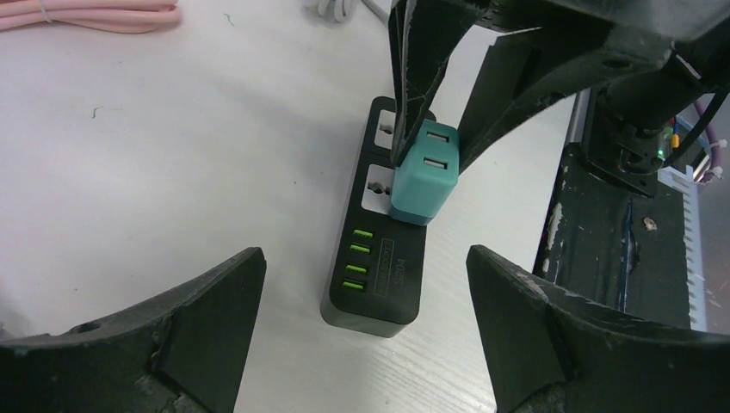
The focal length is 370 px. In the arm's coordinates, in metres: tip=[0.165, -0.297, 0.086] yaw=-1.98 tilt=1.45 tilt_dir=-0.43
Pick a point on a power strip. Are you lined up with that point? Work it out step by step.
Power strip: at (371, 300)
Where the gripper would land if it went straight down: (347, 294)
Offset right in the picture ≈ 0.013 m
Offset up in the picture ≈ -0.002 m
Picture right, in the arm's axes = (cos(yaw), sin(yaw)) = (cos(-1.98), sin(-1.98)) = (-0.398, -0.917)
Picture up, in the arm's axes = (-sin(yaw), cos(yaw)) = (0.917, -0.398)
Move = offset right · picture right + offset up · picture up = 0.013 · (-0.398, -0.917) + (-0.002) · (0.917, -0.398) = (-0.007, -0.011) m
Goal = tip + move = (0.165, -0.297) + (-0.007, -0.011) = (0.158, -0.308) m
Length of the move = √((-0.007)² + (-0.011)²) = 0.013 m
Lined up (within 0.02 m)? 0.013 < 0.02, so yes
